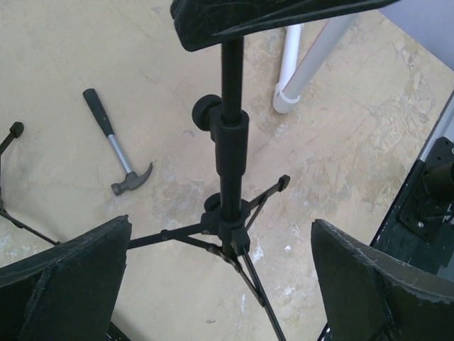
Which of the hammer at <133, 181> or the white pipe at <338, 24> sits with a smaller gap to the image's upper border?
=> The white pipe.
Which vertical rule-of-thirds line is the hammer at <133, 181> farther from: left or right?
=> Right.
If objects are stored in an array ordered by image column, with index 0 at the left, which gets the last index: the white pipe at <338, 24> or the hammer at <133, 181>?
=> The white pipe.
